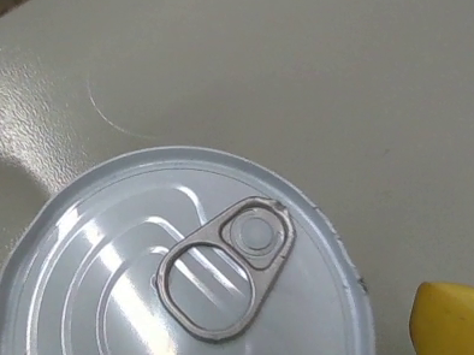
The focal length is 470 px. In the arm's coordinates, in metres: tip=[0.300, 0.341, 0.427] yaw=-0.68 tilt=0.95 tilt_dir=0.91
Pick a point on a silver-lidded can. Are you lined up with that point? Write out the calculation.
Silver-lidded can: pixel (181, 284)
Spot straight below the gripper: (178, 308)
Gap right in the image ≈ 0.001 m
Gap up in the image ≈ 0.006 m
Image right, in the arm's axes = (cos(yaw), sin(yaw)) = (cos(-0.68), sin(-0.68)) = (0.778, -0.629)
Image up, in the arm's axes = (-sin(yaw), cos(yaw)) = (0.629, 0.778)
Move = gap right × image right + gap up × image up = 0.001 × (0.778, -0.629) + 0.006 × (0.629, 0.778) = (0.005, 0.004) m
Goal = tip + move = (0.300, 0.341) + (0.005, 0.004) = (0.305, 0.345) m
Length of the move = √(0.005² + 0.004²) = 0.006 m
Lined up (within 0.02 m)? 0.006 < 0.02, so yes
